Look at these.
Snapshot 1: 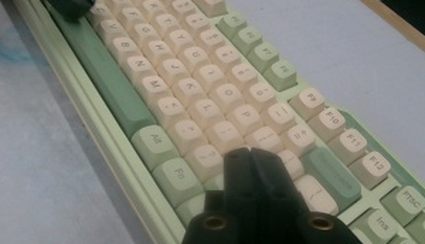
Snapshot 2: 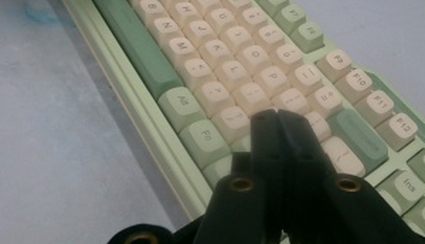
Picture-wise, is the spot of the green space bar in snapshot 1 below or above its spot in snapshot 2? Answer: below
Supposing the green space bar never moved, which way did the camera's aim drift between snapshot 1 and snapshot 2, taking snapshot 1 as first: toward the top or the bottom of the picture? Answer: the bottom
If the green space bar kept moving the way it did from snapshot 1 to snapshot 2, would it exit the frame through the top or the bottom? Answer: the top
